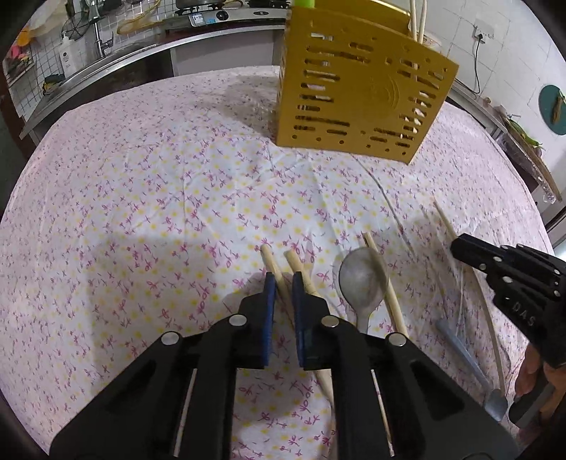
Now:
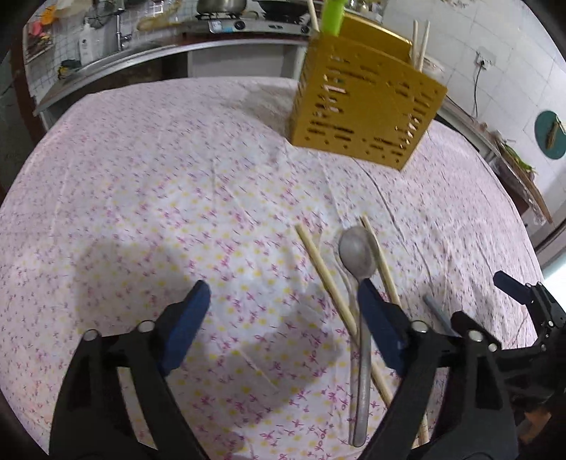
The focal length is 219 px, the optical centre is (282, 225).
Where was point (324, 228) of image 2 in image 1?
[317, 255]
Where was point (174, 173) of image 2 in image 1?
[142, 200]
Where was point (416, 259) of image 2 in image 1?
[428, 277]
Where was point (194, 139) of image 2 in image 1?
[163, 155]
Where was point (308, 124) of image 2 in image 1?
[294, 120]
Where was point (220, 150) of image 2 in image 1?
[192, 165]
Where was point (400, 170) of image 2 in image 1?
[407, 163]
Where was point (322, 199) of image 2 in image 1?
[314, 215]
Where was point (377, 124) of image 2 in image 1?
[378, 112]
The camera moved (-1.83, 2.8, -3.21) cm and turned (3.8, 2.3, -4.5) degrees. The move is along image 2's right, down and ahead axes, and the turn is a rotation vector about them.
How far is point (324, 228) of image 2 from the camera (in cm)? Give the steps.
Same point in image 1: (317, 255)
Lens distortion: small
With the camera's turn undone = (317, 255) rotated by (-3.8, -2.3, 4.5) degrees = (305, 272)
Disparity in y = 272 - 228 = 44 px
Pixels from centre = 272 - 225 = 47 px
Depth = (focal length * move down - pixels from centre * move ahead) / disparity = (219 * 2.8 - 47 * (-3.21)) / 44 = (613.2 - (-150.87)) / 44 = 764.07 / 44 = 17.4 cm
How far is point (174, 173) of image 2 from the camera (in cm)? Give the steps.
Same point in image 1: (142, 200)
Lens distortion: too large to triangulate
Depth by eye: about 17.6 cm
